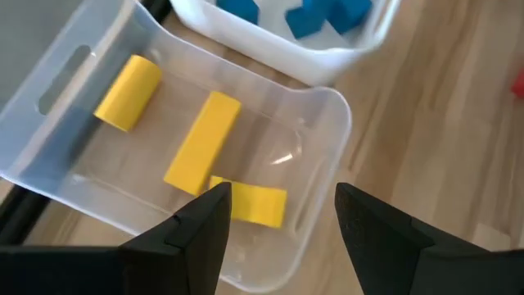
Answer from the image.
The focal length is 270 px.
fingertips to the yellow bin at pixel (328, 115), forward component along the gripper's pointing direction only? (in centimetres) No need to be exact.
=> About 16 cm
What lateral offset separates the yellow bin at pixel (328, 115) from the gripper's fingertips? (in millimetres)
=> Right by 53 mm
